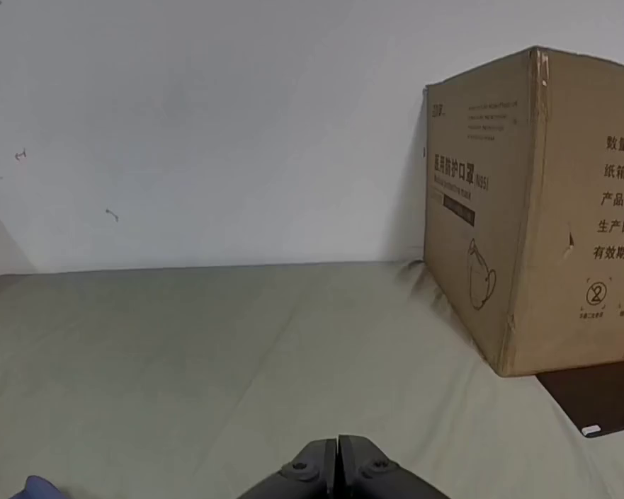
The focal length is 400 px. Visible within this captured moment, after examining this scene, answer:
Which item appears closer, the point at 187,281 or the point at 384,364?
the point at 384,364

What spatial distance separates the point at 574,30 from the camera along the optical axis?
0.929 meters

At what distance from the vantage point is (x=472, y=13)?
946 mm

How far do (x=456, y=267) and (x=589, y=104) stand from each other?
0.463 m

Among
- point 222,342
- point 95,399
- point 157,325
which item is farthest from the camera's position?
point 157,325

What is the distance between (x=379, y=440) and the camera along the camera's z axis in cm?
46.4

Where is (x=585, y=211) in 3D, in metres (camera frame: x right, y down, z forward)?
(0.390, -0.058, 0.489)

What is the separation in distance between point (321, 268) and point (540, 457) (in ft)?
2.553

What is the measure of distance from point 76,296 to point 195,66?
69.8 cm

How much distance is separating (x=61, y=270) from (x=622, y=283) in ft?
4.949

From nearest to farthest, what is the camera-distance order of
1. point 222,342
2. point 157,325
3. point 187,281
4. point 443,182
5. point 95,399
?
point 95,399 < point 222,342 < point 157,325 < point 443,182 < point 187,281

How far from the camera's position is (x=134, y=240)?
1.167 meters

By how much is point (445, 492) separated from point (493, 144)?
0.526 m

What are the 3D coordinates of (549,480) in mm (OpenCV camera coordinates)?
(271, 267, 360)

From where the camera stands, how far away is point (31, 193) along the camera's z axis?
1.128 m

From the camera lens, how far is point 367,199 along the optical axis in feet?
3.674

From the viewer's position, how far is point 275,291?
0.953 metres

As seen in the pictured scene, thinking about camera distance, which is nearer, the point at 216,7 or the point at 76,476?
the point at 76,476

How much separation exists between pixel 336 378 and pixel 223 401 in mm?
177

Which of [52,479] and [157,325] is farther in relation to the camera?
[157,325]

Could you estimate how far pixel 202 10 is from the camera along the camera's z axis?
3.193 feet

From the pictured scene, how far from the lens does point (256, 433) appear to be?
0.487m

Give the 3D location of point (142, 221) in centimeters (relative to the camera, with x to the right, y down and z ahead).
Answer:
(-51.0, -8.8, 115.0)
